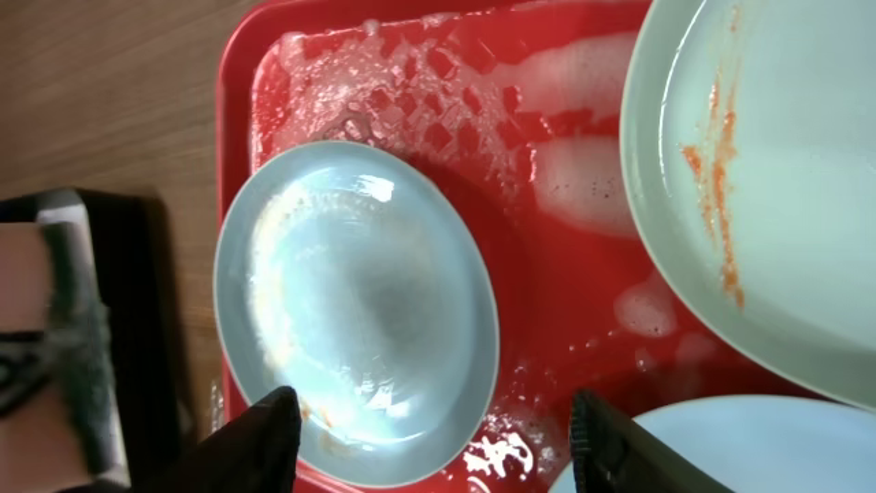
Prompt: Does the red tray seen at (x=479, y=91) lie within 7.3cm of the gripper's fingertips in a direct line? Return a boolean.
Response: False

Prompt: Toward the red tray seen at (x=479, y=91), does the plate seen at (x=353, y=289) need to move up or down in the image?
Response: Up.

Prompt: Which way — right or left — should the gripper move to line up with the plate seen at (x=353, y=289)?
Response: Left.

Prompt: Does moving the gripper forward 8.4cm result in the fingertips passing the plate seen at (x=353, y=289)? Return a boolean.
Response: False

